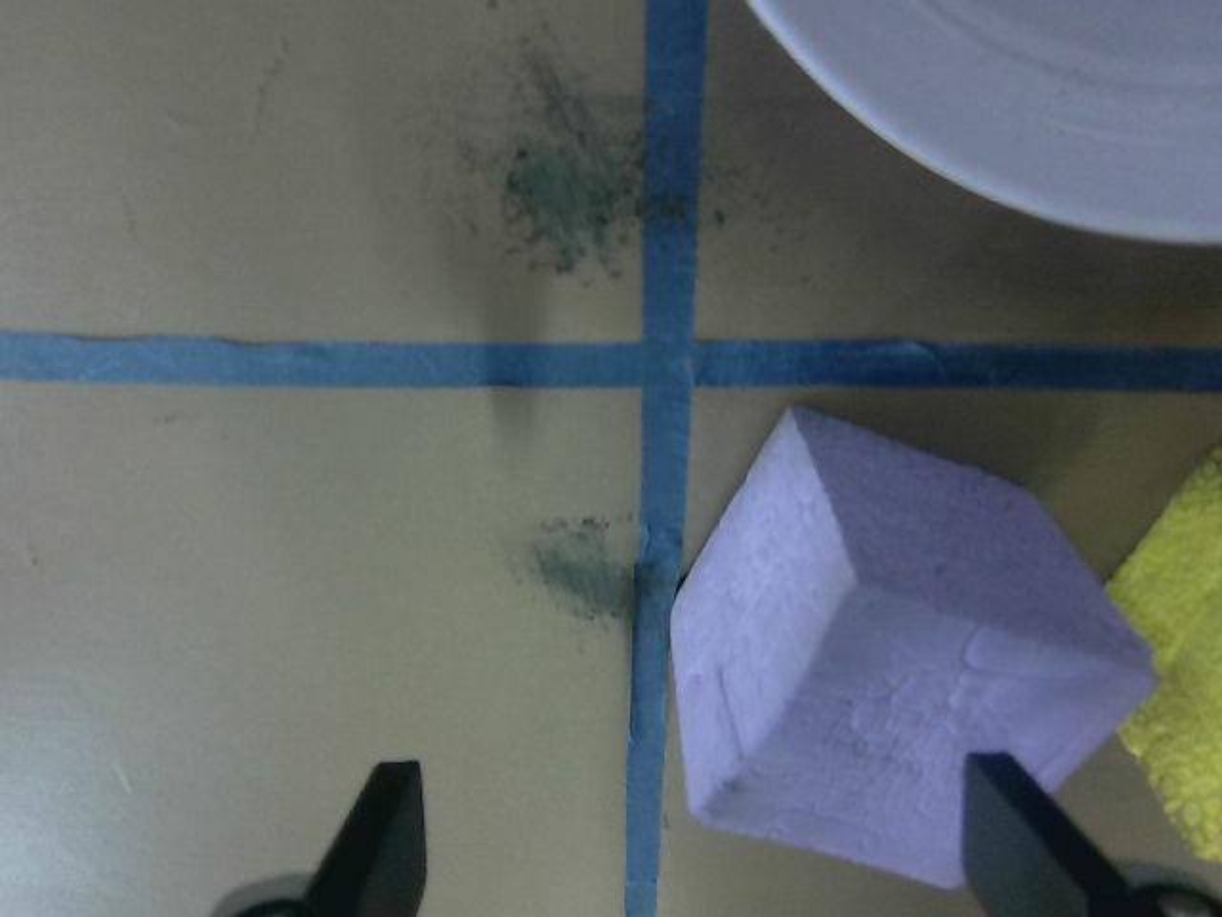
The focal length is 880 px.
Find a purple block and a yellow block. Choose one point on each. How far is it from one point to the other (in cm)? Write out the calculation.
Purple block: pixel (900, 707), depth ≈ 14.3 cm
Yellow block: pixel (1177, 707), depth ≈ 17.7 cm
Offset across the image ≈ 6.8 cm
Depth offset = 17.7 − 14.3 = 3.4 cm
Distance = √(offset across the image² + depth offset²) = √(6.8² + 3.4²) = 7.6 cm
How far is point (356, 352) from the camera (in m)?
0.177
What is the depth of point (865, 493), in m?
0.157
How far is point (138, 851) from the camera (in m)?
0.265
